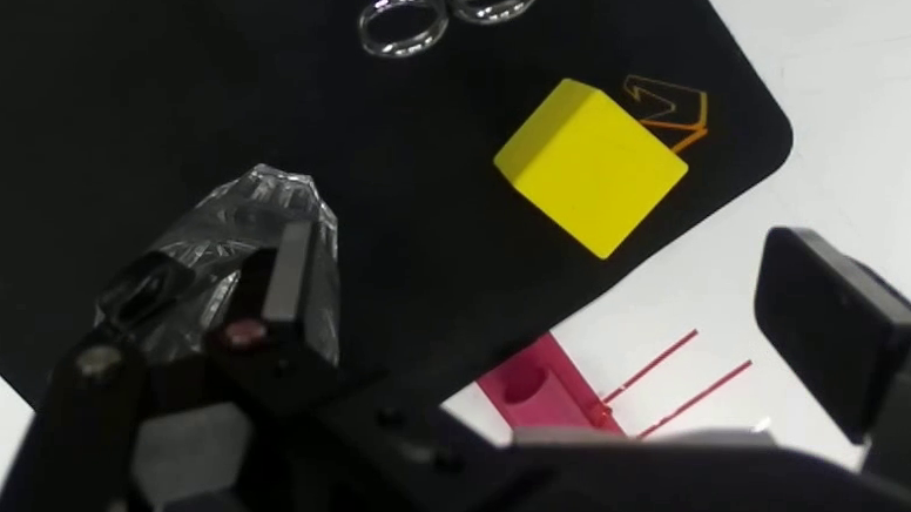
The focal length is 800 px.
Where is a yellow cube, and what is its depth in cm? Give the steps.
Pixel: (582, 161)
Endpoints: (547, 214), (632, 117)
Size in the image = √((632 − 547)² + (214 − 117)²) = 129 px
True size ≈ 4.9 cm
Depth = focal length × true size ÷ size in the image = 800 × 4.9 ÷ 129 = 30.4 cm
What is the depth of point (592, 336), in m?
0.387
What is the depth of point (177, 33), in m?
0.353
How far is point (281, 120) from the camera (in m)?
0.362
